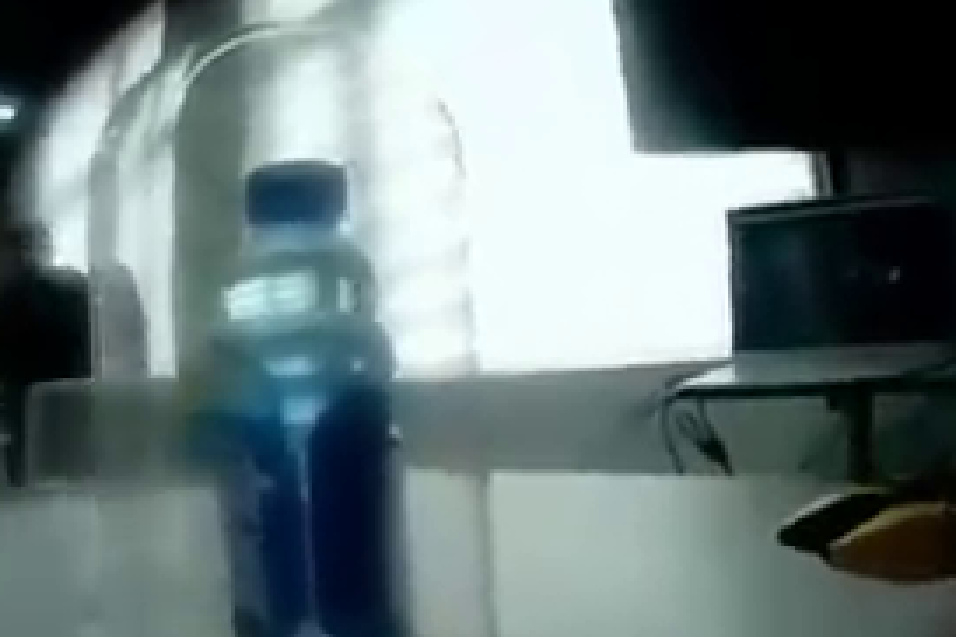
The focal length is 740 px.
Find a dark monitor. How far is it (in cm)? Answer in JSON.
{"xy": [772, 33], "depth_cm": 85.5}
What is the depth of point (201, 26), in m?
2.652
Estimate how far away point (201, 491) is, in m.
0.260
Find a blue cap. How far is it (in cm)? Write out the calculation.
Position in the image: (288, 190)
Opposite edges: (246, 194), (344, 194)
Size in the image = 344 - 246 = 98 px
Real size ≈ 3.7 cm
Distance from the camera = focal length * real size / size in the image = 740 * 3.7 / 98 = 27.9 cm
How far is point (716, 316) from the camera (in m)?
1.365
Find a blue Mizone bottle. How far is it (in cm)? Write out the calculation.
Position in the image: (306, 355)
Opposite edges: (219, 452), (393, 437)
Size in the image = sqrt((393 - 219)^2 + (452 - 437)^2) = 175 px
Real size ≈ 6.2 cm
Distance from the camera = focal length * real size / size in the image = 740 * 6.2 / 175 = 26.2 cm
